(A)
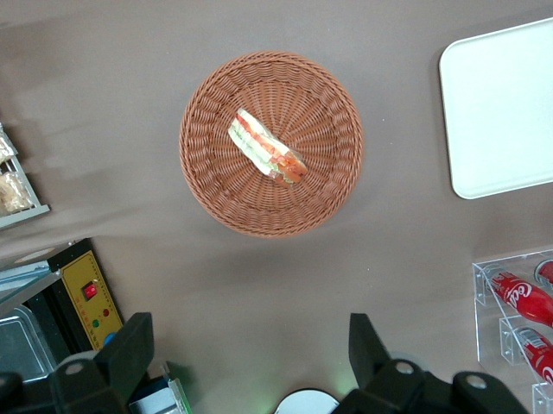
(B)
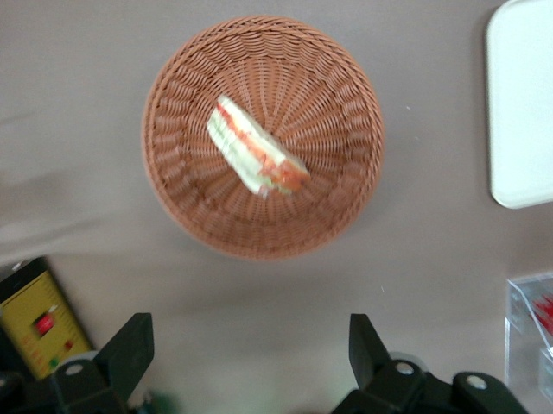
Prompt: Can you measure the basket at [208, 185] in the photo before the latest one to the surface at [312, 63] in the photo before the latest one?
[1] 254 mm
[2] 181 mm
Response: 1

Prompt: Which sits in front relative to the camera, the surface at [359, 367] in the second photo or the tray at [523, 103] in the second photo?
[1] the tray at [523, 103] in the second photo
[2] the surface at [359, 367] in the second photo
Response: 2

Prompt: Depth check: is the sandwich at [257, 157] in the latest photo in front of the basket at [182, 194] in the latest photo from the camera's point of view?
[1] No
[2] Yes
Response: 2

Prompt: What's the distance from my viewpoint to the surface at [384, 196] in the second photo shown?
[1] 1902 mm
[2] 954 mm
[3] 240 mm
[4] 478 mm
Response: 4

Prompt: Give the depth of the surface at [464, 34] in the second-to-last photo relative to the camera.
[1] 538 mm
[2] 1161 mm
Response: 1

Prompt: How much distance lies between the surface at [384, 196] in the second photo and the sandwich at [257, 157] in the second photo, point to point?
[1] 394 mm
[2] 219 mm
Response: 2

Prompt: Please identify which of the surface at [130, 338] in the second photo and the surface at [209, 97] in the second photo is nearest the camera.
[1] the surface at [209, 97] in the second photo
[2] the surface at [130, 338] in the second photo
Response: 2

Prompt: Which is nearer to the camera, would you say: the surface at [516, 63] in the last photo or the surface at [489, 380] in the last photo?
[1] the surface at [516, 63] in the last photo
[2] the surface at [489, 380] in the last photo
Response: 2

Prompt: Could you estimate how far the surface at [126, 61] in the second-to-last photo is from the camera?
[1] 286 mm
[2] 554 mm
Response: 2

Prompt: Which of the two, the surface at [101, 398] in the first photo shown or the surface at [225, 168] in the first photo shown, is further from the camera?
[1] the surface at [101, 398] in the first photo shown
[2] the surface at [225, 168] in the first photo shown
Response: 2

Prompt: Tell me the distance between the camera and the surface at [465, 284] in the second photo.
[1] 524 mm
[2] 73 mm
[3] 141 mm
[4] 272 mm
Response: 1

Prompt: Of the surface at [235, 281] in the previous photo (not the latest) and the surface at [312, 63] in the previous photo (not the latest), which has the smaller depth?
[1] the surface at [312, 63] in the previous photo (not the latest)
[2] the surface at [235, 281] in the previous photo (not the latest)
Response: 1

